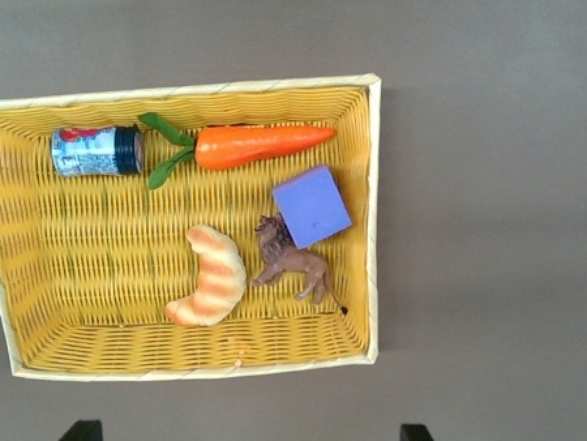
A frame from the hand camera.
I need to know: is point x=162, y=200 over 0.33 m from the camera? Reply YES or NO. YES
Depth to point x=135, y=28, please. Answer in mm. 516 mm
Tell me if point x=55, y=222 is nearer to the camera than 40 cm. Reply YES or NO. NO
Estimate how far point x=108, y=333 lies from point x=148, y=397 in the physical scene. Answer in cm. 9.5 cm
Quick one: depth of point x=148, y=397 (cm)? 59.5 cm
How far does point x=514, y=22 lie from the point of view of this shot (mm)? 527 mm
